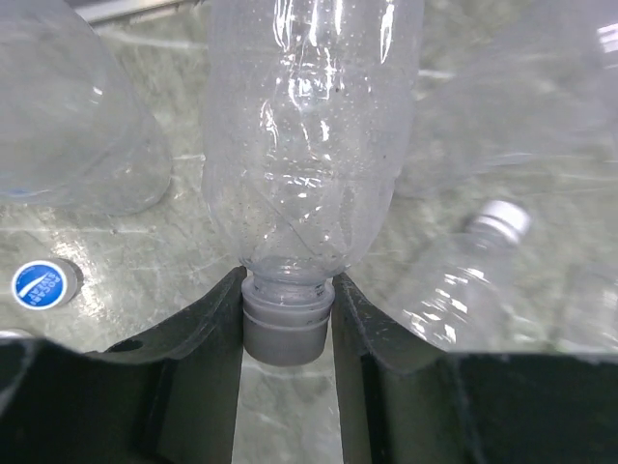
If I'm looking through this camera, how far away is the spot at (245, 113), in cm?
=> That's 10.9 centimeters.
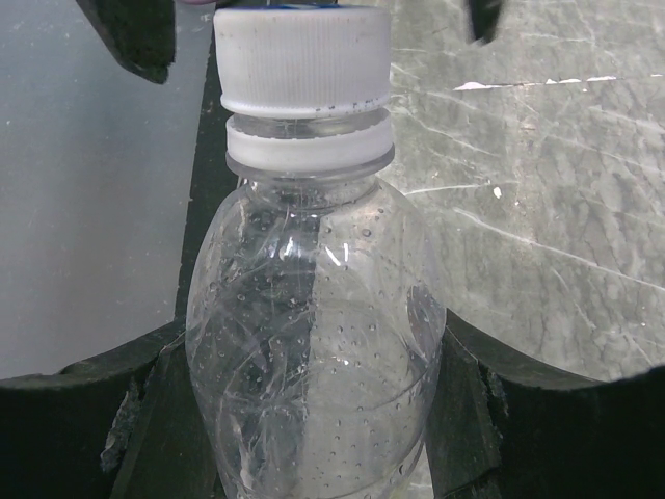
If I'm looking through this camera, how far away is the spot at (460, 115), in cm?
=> That's 31.0 centimeters.
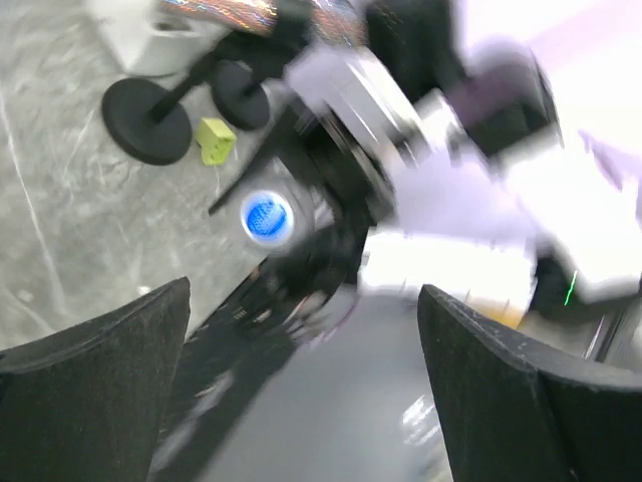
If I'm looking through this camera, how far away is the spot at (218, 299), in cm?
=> That's 49.0 centimeters.
